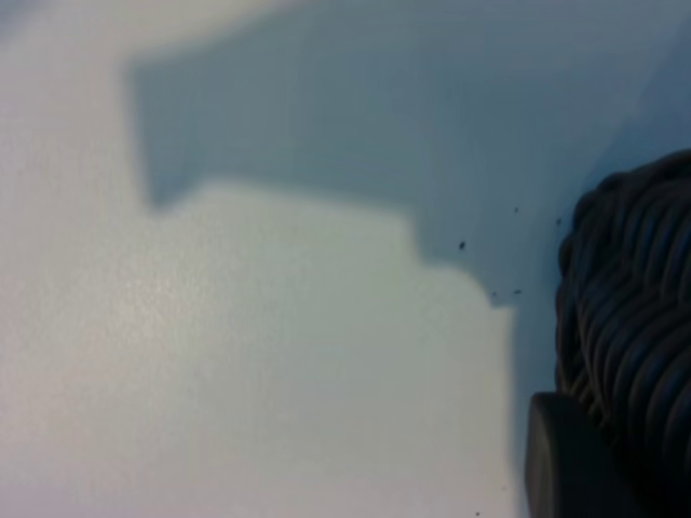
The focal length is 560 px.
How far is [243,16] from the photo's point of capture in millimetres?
105

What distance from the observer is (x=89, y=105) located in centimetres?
10.7

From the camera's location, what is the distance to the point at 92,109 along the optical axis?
0.107m

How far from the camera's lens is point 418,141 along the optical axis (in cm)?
11.7

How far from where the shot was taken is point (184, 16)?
10.3 centimetres

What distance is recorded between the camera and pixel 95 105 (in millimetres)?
107

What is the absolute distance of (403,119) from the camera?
11.5cm

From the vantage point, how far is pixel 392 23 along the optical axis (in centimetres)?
10.6

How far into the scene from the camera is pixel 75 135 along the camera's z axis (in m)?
0.108
